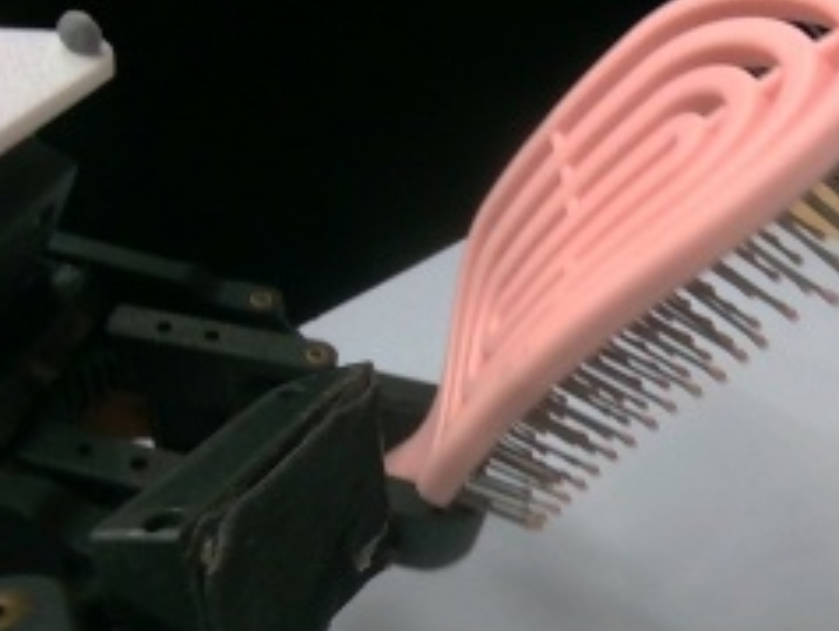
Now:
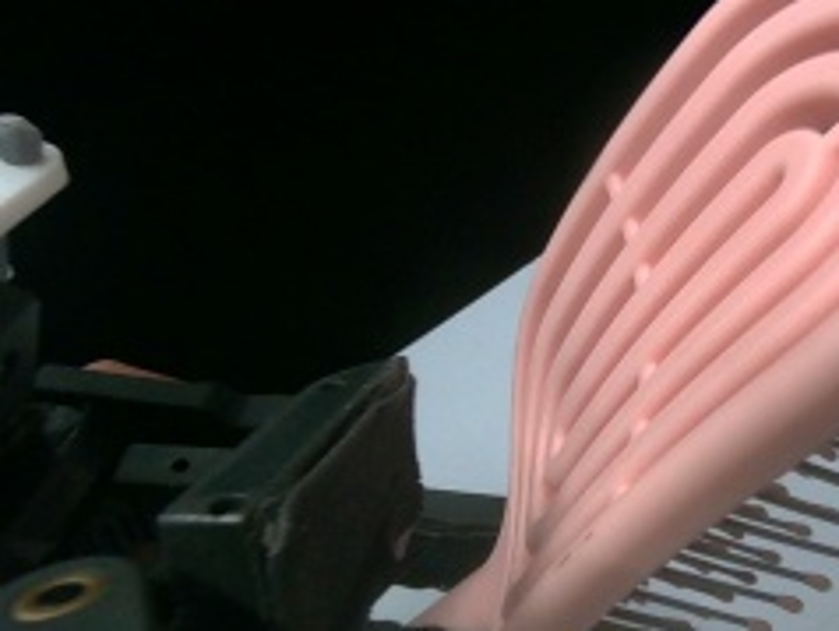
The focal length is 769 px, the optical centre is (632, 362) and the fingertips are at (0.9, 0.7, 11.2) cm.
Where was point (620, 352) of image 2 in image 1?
[550, 257]
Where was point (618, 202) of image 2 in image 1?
[559, 152]
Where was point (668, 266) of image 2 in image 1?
[591, 199]
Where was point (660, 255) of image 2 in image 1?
[586, 192]
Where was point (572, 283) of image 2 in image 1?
[518, 208]
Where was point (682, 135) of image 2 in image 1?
[611, 109]
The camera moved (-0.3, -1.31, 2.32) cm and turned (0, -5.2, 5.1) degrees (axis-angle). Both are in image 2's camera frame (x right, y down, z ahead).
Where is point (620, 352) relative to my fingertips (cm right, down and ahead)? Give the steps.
Same point in image 1: (550, 257)
Lens distortion: small
Without the rotation = (550, 257) rotated by (0, 5.2, -5.1) degrees = (611, 262)
Shift in y = 262 - 352 = -90 px
Pixels from centre = 262 - 362 = -100 px
Depth = (focal length · move down - pixels from centre · move ahead) / shift = (769 · (-1.31) - (-100) · 2.32) / (-90) = (-1007.39 - (-232)) / (-90) = -775.39 / (-90) = 8.6 cm
Right of the camera = (x - centre x) · depth / focal length = (620 - 632) · 8.6 / 769 = -0.1 cm
Down from the camera = (y - centre y) · depth / focal length = (352 - 362) · 8.6 / 769 = -0.1 cm
Offset = (right, down, depth) - fingertips = (-0.1, -0.1, 8.6) - (0.9, 0.7, 11.2) = (-1.0, -0.8, -2.6) cm
Between the fingers? maybe
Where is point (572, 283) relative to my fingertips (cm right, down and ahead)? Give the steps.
Same point in image 1: (518, 208)
Lens distortion: small
Without the rotation = (518, 208) rotated by (0, 5.2, -5.1) degrees = (575, 217)
Shift in y = 217 - 283 = -66 px
Pixels from centre = 217 - 362 = -145 px
Depth = (focal length · move down - pixels from centre · move ahead) / shift = (769 · (-1.31) - (-145) · 2.32) / (-66) = (-1007.39 - (-336.4)) / (-66) = -670.99 / (-66) = 10.2 cm
Right of the camera = (x - centre x) · depth / focal length = (572 - 632) · 10.2 / 769 = -0.8 cm
Down from the camera = (y - centre y) · depth / focal length = (283 - 362) · 10.2 / 769 = -1.0 cm
Offset = (right, down, depth) - fingertips = (-0.8, -1.0, 10.2) - (0.9, 0.7, 11.2) = (-1.7, -1.7, -1.0) cm
Between the fingers? no
